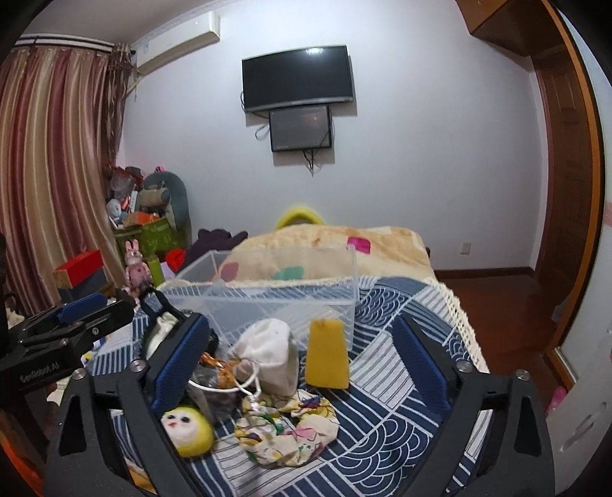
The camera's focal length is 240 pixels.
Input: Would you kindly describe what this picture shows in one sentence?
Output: A robot gripper faces a blue-and-white patterned cloth holding a clear plastic bin, a yellow block, a white pouch and a round yellow toy, in a room with a bed, wall-mounted screens and a wooden door.
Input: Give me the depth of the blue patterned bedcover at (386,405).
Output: ~17.0 cm
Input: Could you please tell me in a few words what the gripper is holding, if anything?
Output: Nothing; the gripper is open.
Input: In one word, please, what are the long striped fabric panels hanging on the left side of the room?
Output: Curtains
